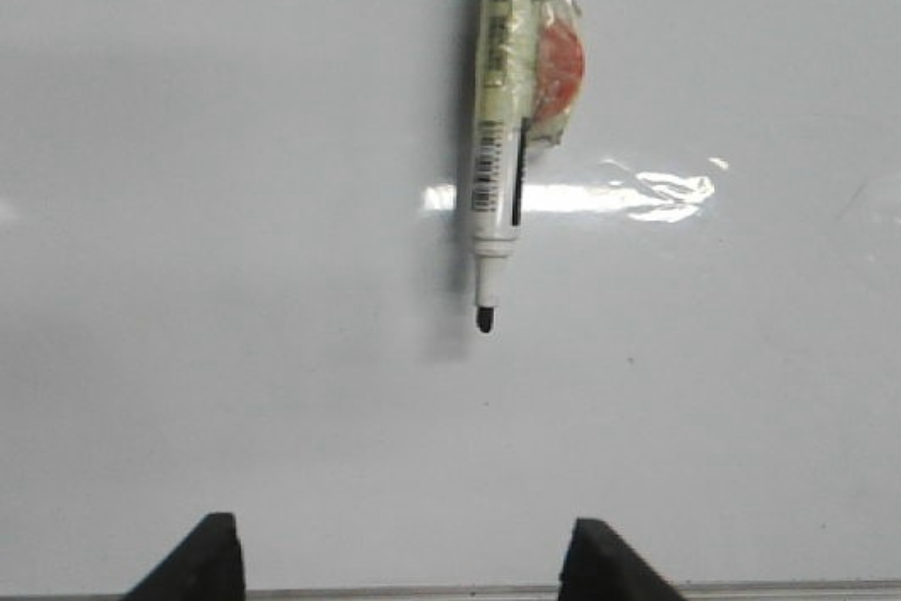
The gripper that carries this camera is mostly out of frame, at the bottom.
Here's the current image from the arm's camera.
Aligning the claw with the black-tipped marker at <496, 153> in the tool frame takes 3 cm right and 4 cm up.
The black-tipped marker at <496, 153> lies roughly 14 cm from the fingertips.
